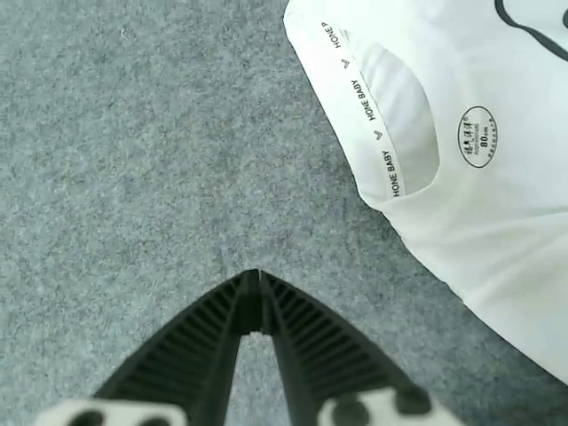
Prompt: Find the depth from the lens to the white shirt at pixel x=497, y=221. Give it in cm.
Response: 21.2 centimeters

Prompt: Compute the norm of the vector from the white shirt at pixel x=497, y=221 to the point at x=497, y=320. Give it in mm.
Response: 52 millimeters

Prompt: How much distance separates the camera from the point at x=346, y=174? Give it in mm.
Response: 236 millimeters

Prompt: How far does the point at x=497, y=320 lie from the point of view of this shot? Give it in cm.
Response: 20.9 centimeters

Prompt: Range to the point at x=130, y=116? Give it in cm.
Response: 27.9 centimeters

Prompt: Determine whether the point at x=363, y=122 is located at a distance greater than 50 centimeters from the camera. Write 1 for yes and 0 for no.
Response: 0

